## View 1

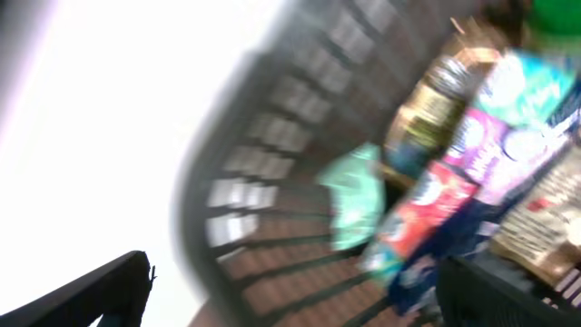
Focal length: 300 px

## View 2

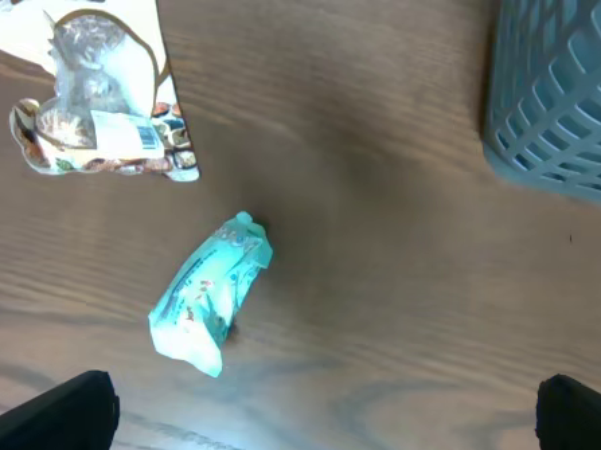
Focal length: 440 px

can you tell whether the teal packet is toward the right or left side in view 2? left
